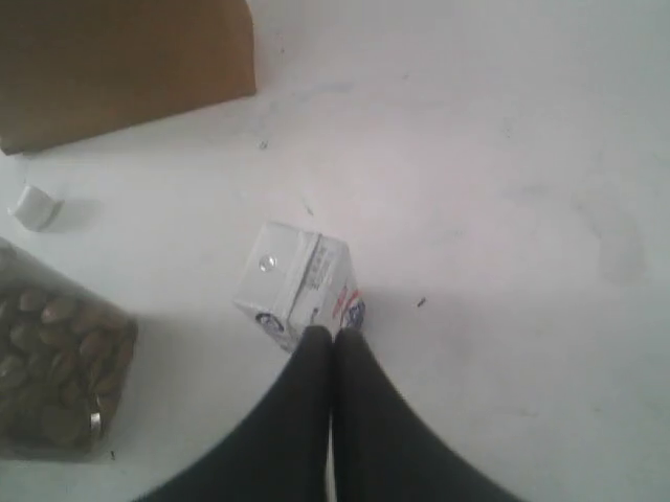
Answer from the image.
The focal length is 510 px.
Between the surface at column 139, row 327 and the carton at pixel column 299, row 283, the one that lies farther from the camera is the surface at column 139, row 327.
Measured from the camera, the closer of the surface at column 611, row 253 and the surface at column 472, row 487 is the surface at column 472, row 487.
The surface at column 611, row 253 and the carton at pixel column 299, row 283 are 21 cm apart.
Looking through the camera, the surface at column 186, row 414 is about 31 cm away.
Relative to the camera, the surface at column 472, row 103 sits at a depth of 39 cm.
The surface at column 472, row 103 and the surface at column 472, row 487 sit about 36 cm from each other.
